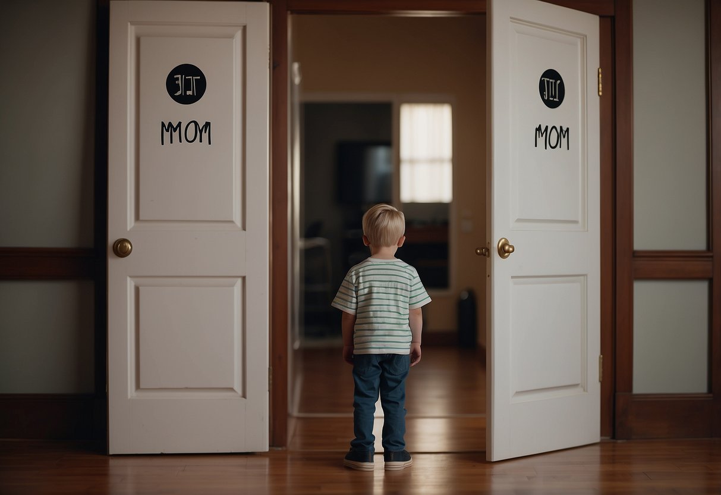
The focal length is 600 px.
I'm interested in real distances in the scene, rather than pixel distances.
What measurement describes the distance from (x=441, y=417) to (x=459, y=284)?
2.72 m

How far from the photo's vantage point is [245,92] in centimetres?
262

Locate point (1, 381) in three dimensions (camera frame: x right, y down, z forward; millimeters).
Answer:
(-1657, 619, 2760)

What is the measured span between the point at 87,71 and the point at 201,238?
96 centimetres

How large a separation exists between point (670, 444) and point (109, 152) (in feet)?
9.31

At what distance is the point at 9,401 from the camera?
2.75 meters

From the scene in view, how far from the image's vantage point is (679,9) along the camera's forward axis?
288 cm

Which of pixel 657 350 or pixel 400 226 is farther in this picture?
pixel 657 350

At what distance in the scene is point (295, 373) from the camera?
13.7 feet

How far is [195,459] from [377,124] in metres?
6.07

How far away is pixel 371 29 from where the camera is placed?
5777 mm

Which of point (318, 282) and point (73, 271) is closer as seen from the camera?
point (73, 271)

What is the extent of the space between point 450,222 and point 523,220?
3.23 metres

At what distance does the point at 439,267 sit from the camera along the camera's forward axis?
21.8 ft

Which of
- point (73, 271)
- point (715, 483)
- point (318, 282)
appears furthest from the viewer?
point (318, 282)

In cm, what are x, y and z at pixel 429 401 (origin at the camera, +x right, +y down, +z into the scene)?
(41, 92, 358)

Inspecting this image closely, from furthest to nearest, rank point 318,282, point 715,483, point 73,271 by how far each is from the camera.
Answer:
point 318,282 > point 73,271 > point 715,483

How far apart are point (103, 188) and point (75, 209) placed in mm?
164

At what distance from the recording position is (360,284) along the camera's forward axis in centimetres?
235

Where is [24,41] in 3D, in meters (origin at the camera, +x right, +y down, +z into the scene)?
(-1.54, -0.94, 2.73)

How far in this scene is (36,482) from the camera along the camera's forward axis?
227 cm

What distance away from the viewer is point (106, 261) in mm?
2734
